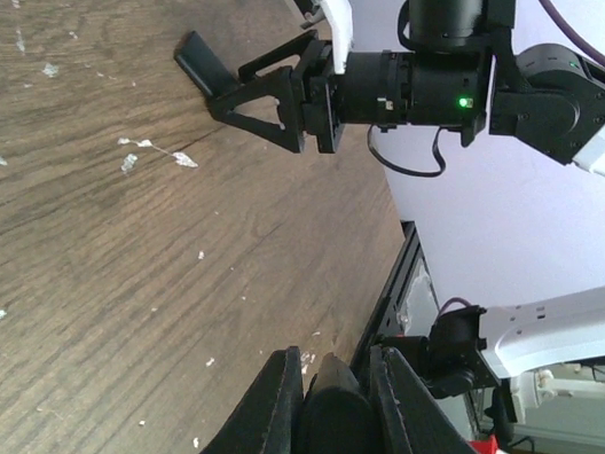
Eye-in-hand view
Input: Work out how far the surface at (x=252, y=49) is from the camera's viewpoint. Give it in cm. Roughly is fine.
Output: about 44 centimetres
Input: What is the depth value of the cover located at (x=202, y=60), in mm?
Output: about 362 millimetres
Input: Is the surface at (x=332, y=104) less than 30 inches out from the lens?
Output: yep
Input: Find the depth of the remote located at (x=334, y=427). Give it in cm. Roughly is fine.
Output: about 7 centimetres
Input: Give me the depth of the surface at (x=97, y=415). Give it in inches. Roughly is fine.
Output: about 10 inches
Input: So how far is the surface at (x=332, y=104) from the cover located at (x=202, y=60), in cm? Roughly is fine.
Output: about 11 centimetres
